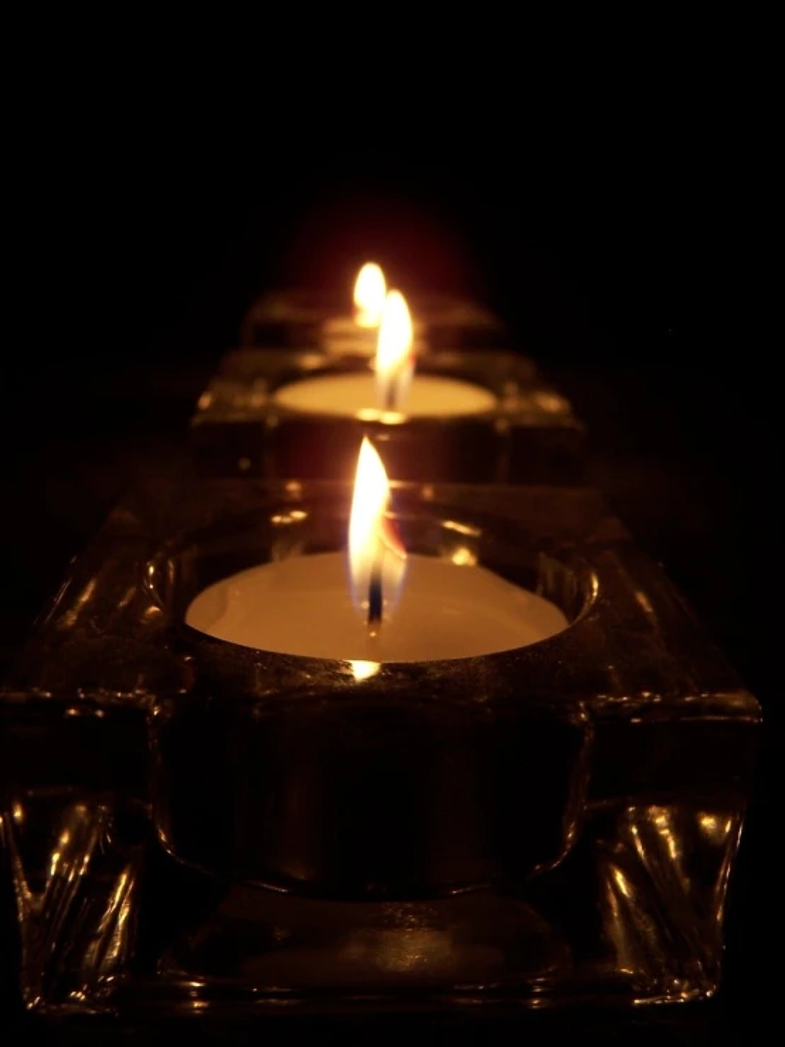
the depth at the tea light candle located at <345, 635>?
178 millimeters
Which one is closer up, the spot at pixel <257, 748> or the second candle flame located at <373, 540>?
The spot at pixel <257, 748>
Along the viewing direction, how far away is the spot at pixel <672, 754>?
150 millimeters
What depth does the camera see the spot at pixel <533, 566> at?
187 millimeters
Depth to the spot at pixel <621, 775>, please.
150 millimeters
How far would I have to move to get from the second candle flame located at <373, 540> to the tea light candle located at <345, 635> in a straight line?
11 millimeters
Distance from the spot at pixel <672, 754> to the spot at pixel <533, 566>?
42 millimeters
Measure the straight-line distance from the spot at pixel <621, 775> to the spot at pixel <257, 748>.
34 millimeters
